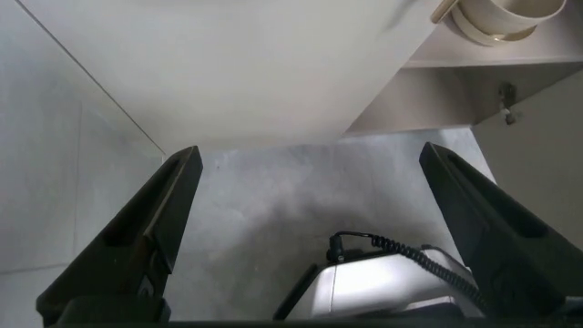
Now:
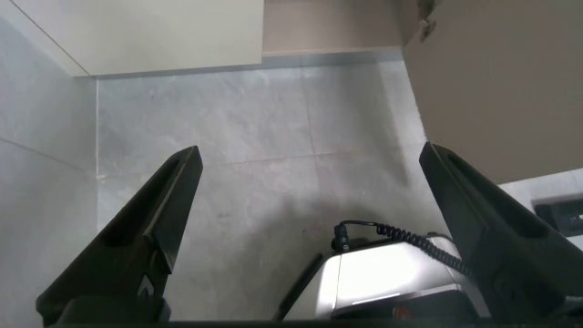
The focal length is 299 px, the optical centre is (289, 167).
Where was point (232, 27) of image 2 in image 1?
[325, 121]
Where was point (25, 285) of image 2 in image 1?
out of view
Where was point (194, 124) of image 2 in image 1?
[261, 198]
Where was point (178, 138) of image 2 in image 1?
[246, 213]
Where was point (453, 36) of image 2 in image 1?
[544, 132]
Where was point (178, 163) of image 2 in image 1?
on the gripper
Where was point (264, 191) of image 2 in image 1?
hidden
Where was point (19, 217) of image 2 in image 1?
out of view
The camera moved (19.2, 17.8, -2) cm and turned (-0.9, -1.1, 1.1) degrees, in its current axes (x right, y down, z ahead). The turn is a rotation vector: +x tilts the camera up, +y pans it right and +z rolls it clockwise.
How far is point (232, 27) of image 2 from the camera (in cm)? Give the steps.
Same point in image 1: (325, 121)
Lens distortion: small
Without the rotation = (325, 121) rotated by (0.9, 1.1, -1.1) degrees = (330, 115)
Shift in x = 330 - 232 = 98 px
Pixels from centre = 330 - 289 = 41 px
Depth = (focal length × move right - pixels from centre × move ahead) / shift = (299 × 19.2 - 41 × (-2)) / 98 = (5740.8 - (-82)) / 98 = 5822.8 / 98 = 59.4 cm
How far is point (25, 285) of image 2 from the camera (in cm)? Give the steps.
Same point in image 1: out of view, so can't triangulate
Depth ≈ 48.6 cm
